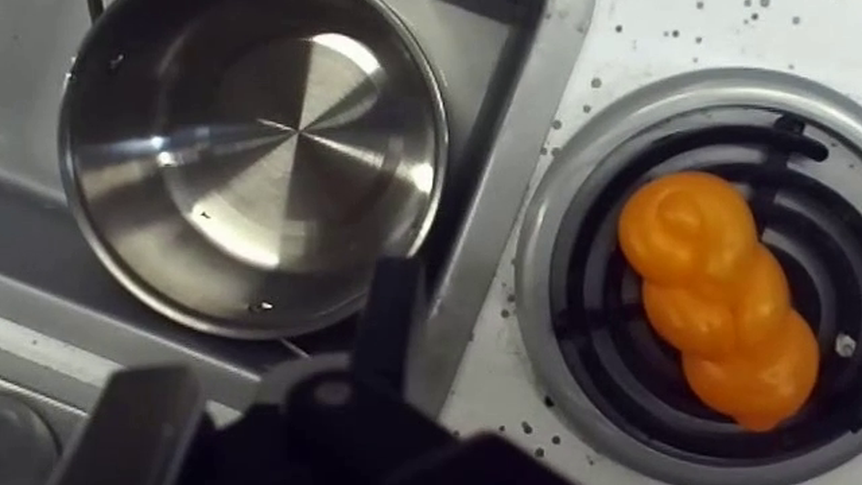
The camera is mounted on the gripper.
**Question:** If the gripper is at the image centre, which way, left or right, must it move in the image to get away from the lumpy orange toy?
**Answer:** Left.

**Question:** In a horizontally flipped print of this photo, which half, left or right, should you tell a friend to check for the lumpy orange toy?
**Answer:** Left.

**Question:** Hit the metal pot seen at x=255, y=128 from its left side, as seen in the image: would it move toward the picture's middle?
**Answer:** Yes.

